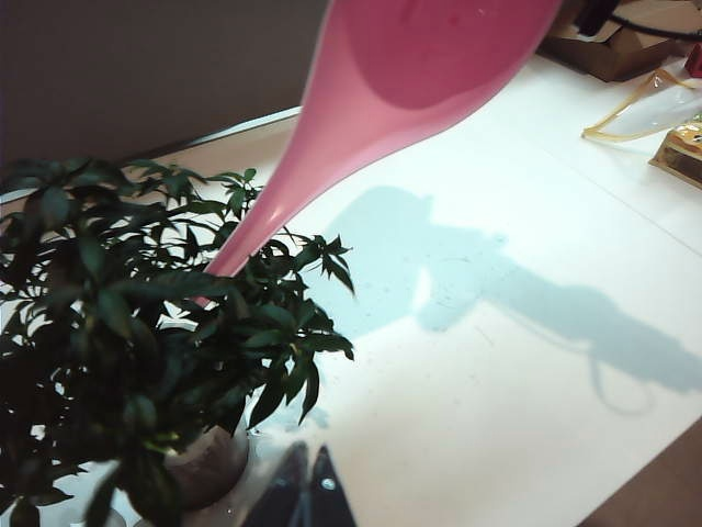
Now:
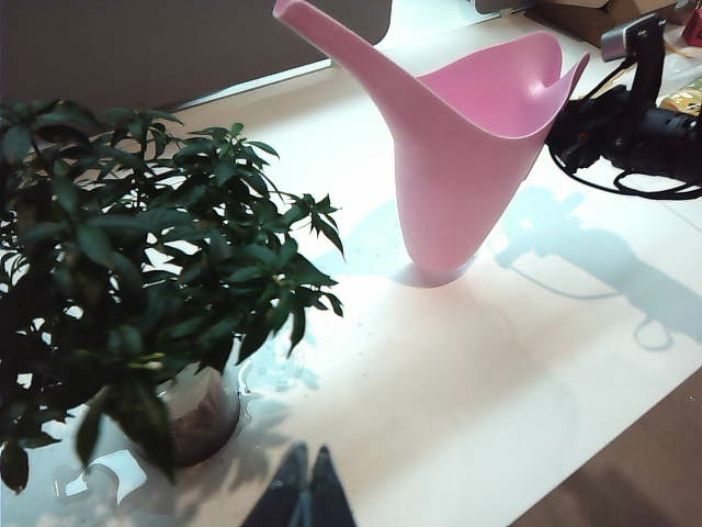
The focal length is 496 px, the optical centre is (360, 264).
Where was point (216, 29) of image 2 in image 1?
[228, 66]
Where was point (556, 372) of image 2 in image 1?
[568, 412]
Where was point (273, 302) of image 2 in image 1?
[288, 365]
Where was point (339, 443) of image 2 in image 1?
[348, 486]
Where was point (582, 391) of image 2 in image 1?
[595, 432]
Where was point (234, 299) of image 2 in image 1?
[249, 362]
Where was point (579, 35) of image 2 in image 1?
[584, 69]
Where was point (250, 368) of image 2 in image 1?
hidden
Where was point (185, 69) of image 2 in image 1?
[197, 105]
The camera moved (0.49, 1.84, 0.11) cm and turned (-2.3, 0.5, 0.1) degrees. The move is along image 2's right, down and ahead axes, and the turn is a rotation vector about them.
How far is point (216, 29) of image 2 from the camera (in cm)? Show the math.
Match in image 1: (228, 66)
Lens distortion: small
Without the rotation = (228, 66) rotated by (2.3, -0.5, -0.1) degrees = (221, 42)
Parallax in y = 42 - 29 = 13 px
Pixels from centre = 42 - 264 = -222 px
Depth = (focal length * move down - pixels from centre * move ahead) / parallax = (496 * 1.84 - (-222) * 0.11) / 13 = (912.64 - (-24.42)) / 13 = 937.06 / 13 = 72.1 cm
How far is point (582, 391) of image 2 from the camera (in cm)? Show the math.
Match in image 1: (595, 432)
Lens distortion: small
Without the rotation = (595, 432) rotated by (2.3, -0.5, -0.1) degrees = (587, 409)
Parallax in y = 409 - 391 = 18 px
Pixels from centre = 409 - 264 = 145 px
Depth = (focal length * move down - pixels from centre * move ahead) / parallax = (496 * 1.84 - 145 * 0.11) / 18 = (912.64 - 15.95) / 18 = 896.69 / 18 = 49.8 cm
